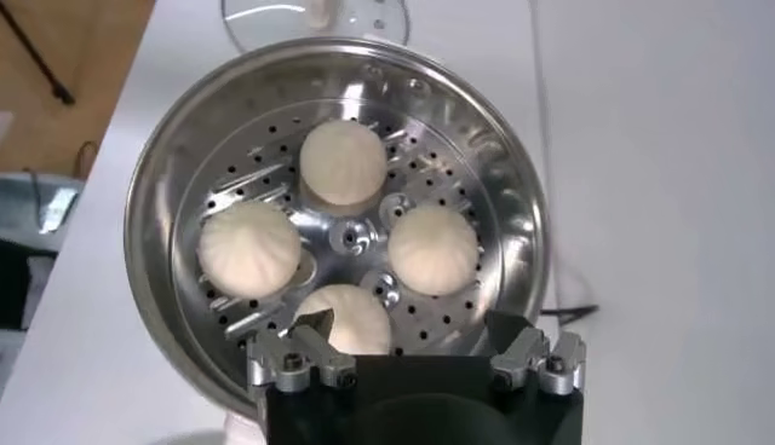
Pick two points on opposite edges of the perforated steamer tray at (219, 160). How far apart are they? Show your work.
Actual size ≈ 29.7 cm
Edge pixels: (127, 268), (527, 156)
Apparent size = √((527 − 127)² + (268 − 156)²) = 415 px
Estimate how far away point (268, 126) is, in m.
0.37
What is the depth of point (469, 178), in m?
0.38
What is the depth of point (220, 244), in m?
0.29
